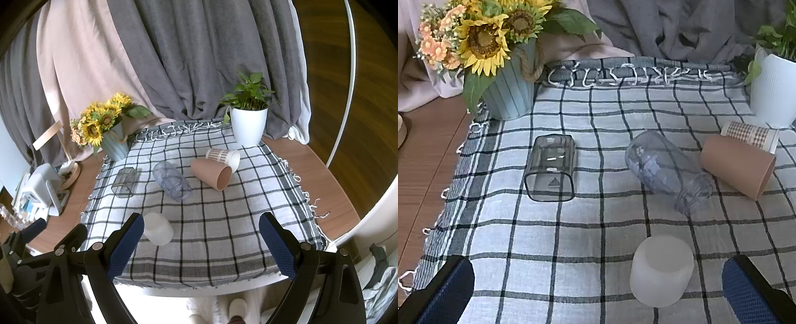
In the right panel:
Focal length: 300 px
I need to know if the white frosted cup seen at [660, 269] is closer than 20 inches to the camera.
yes
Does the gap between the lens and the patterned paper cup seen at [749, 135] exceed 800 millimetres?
no
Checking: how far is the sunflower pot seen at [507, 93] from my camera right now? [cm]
53.8
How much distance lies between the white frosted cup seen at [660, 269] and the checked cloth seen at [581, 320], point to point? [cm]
10.7
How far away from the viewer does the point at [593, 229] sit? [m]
0.391
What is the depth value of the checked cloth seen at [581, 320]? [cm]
29.8
